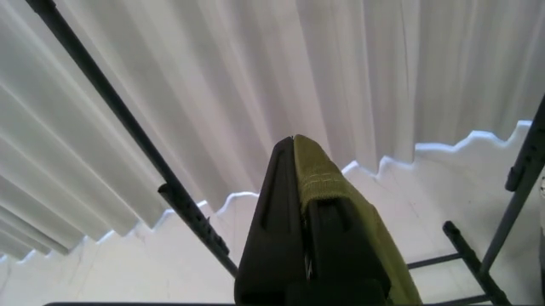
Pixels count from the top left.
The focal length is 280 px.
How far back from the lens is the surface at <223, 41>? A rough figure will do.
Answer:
97 cm
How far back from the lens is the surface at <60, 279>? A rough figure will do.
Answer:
144 cm
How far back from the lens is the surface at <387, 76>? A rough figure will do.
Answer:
110 cm
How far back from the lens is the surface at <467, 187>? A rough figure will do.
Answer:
117 cm
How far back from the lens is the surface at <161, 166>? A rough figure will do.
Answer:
52 cm
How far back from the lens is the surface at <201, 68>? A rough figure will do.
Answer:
103 cm
